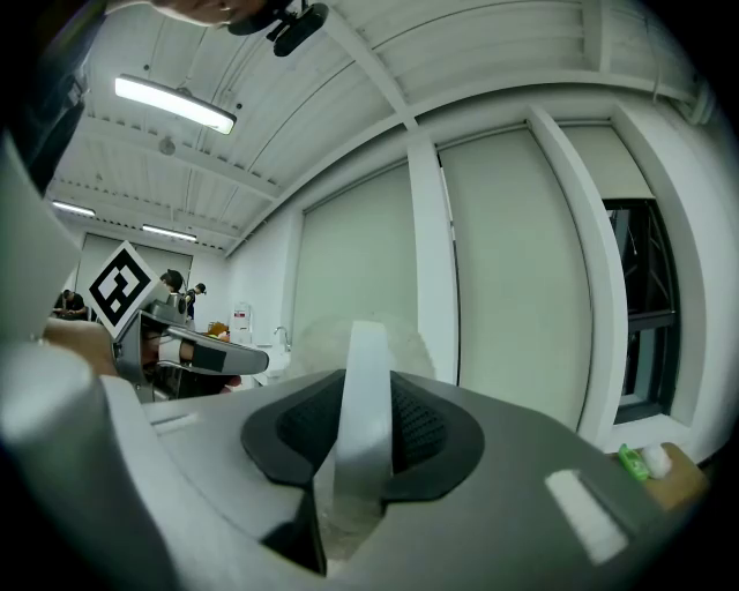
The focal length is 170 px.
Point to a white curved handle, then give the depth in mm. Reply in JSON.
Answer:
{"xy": [361, 404], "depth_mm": 76}

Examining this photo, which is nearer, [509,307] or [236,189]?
[509,307]

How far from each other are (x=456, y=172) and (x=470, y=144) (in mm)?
314

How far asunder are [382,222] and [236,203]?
2.81 meters

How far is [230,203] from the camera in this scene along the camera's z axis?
241.3cm

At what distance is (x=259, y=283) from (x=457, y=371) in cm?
282.8

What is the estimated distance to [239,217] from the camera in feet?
9.37

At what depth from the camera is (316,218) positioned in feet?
6.76

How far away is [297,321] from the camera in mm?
1996

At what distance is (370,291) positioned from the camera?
1428mm

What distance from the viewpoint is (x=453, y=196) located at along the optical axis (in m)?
1.11

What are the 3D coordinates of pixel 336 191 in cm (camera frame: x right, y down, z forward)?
(-37.4, -119.0, 187.8)

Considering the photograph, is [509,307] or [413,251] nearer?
[509,307]

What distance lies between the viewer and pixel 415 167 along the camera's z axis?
45.06 inches

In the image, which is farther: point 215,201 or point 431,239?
point 215,201

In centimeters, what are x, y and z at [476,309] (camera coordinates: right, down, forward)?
(65.3, 11.1, 95.3)

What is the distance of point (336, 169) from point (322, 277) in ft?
4.02

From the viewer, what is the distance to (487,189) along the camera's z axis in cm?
96.1
